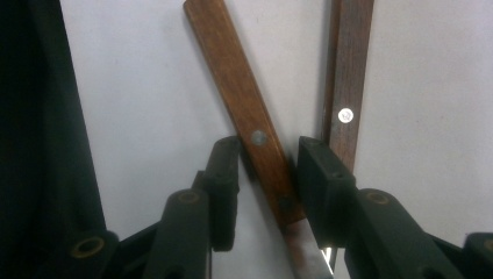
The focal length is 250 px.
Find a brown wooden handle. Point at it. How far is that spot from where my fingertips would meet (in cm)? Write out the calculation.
Where the fingertips would meet: pixel (266, 154), depth ≈ 11.2 cm
Brown wooden handle: pixel (207, 14), depth ≈ 9.7 cm
Ahead = object depth - fingertip depth = 9.7 - 11.2 = -1.5 cm
Right of the fingertips ≈ -2.4 cm
Down from the fingertips ≈ -5.5 cm
Total distance = √(ahead² + right² + down²) = √((-1.5)² + (-2.4)² + (-5.5)²) = 6.2 cm
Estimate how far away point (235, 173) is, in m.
0.073
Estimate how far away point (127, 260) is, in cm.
6.0
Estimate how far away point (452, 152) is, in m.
0.111
